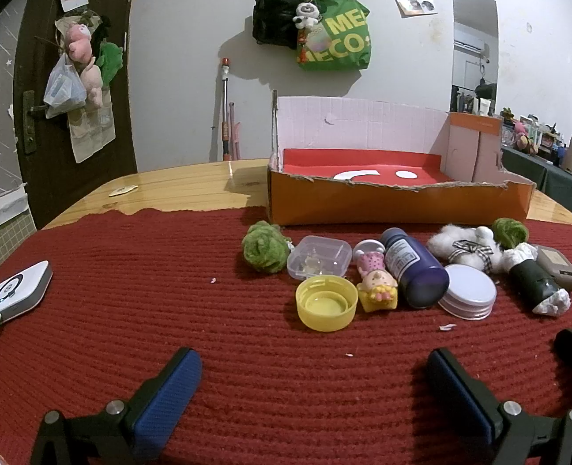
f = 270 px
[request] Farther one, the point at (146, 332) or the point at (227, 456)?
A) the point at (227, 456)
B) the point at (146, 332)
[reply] B
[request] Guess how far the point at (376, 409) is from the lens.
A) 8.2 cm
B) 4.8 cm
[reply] A
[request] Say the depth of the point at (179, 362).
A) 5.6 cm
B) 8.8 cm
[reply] B
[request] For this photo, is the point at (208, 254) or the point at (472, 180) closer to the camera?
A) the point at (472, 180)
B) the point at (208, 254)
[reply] B
